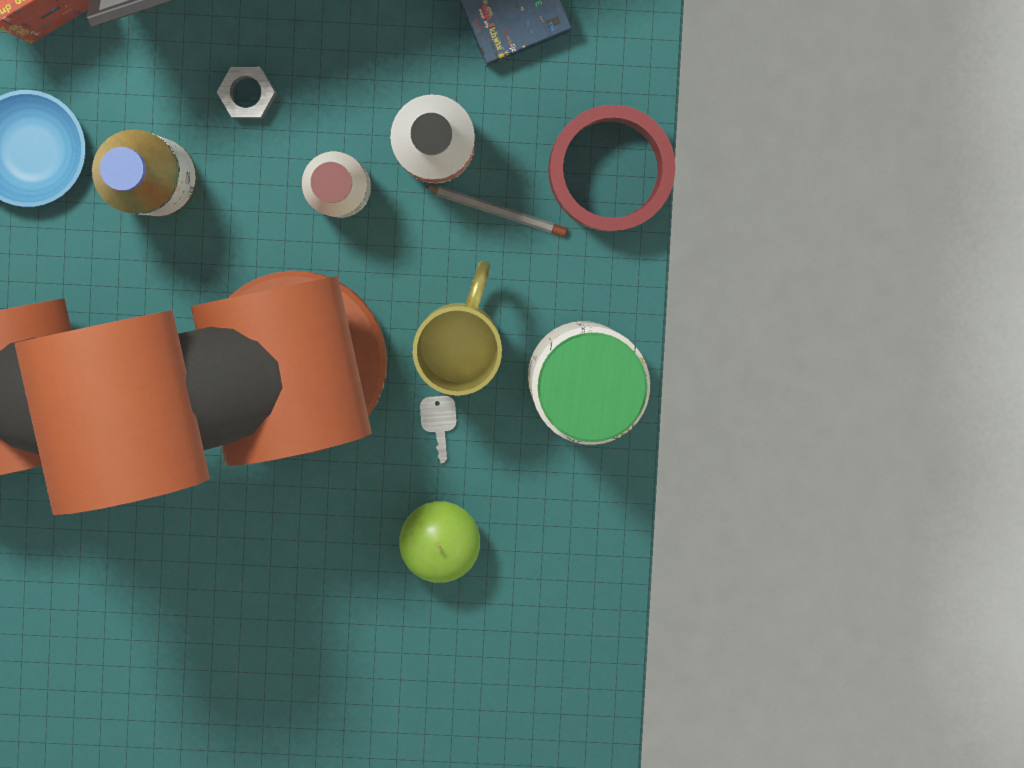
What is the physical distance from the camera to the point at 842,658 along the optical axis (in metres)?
2.397

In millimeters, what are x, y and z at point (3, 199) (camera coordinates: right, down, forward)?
(-391, -142, 1601)

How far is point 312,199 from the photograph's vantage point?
1549 millimetres

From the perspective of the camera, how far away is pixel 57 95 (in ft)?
5.322

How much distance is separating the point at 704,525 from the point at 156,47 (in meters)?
1.004

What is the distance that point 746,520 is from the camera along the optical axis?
238.5 centimetres

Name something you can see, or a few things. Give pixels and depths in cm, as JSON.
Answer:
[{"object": "pencil", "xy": [498, 210], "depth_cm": 162.6}, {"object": "bottle", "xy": [433, 138], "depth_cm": 149.0}]

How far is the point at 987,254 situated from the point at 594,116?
3.030ft

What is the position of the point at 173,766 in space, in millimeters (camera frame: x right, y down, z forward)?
(-269, 304, 1656)

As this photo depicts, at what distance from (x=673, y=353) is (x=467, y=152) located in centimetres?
88.0

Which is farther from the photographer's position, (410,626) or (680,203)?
(680,203)

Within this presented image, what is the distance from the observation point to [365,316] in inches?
63.05

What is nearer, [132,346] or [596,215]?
[132,346]

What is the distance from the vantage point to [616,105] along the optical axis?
1.582m

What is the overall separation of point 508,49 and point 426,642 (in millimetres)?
469

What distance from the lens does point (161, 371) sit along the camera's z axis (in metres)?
1.371

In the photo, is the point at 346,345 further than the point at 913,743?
No

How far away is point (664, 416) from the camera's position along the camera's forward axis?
237.6 cm
